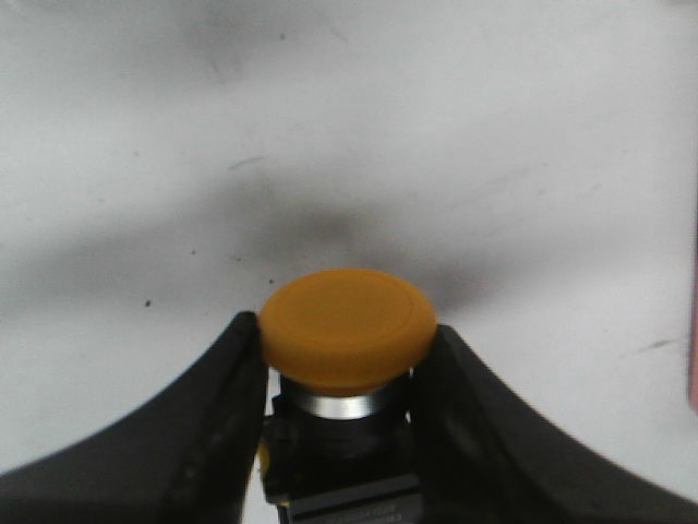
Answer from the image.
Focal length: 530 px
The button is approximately 1.4 inches in width.
